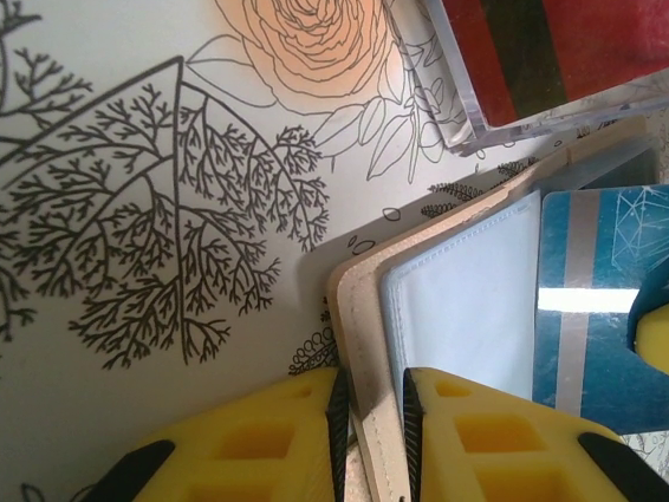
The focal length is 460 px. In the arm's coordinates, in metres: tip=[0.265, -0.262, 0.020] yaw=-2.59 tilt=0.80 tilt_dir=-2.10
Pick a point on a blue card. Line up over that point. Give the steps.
Blue card: at (624, 251)
Spot straight below the gripper: (359, 379)
Gap right in the image ≈ 0.083 m
Gap up in the image ≈ 0.020 m
Image right, in the arm's axes = (cos(yaw), sin(yaw)) = (cos(-2.59), sin(-2.59)) = (-0.852, -0.524)
Image up, in the arm's axes = (-sin(yaw), cos(yaw)) = (0.524, -0.852)
Move = gap right × image right + gap up × image up = 0.083 × (-0.852, -0.524) + 0.020 × (0.524, -0.852) = (-0.060, -0.061) m
Target = tip + move = (0.265, -0.262) + (-0.060, -0.061) = (0.205, -0.323) m
Length of the move = √((-0.060)² + (-0.061)²) = 0.086 m
Lined up before the move (within 0.02 m)? 0.086 ≥ 0.02, so no
